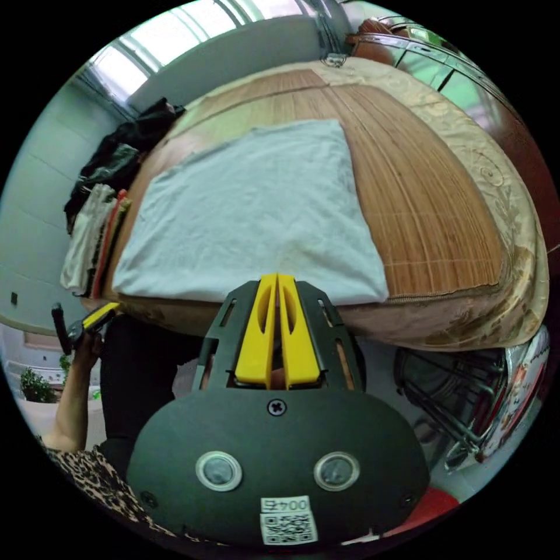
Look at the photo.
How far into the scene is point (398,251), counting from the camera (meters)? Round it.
Approximately 0.19 m
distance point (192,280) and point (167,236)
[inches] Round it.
Approximately 6 in
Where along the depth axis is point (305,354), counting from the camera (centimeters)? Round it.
Approximately 7 cm
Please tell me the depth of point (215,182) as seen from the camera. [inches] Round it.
Approximately 12 in
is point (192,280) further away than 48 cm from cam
No
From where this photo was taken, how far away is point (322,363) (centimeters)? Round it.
Approximately 6 cm
